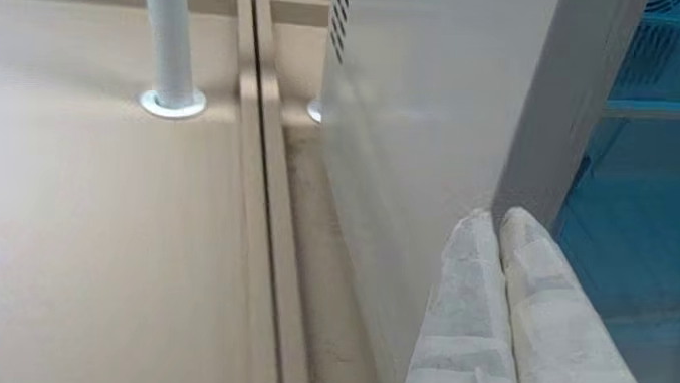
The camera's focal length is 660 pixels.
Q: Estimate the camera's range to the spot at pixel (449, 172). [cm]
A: 28.5
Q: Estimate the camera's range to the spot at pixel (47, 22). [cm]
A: 77.7
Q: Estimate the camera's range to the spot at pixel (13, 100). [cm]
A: 66.2
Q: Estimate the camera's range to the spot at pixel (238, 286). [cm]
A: 49.3
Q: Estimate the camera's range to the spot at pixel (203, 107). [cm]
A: 68.4
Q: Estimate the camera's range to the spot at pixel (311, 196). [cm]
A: 58.1
